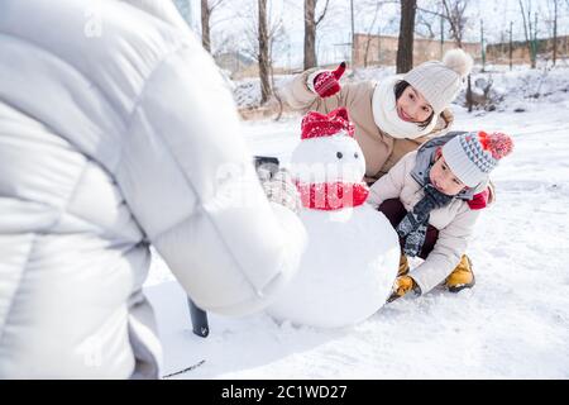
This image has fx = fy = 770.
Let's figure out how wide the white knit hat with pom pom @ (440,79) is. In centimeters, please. 18.8
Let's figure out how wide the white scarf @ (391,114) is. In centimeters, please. 27.8
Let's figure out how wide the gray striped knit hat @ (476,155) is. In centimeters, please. 18.9
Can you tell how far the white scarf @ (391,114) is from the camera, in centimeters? 337.1
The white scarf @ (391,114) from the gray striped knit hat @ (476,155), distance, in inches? 21.6
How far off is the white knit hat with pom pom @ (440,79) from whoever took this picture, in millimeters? 3314
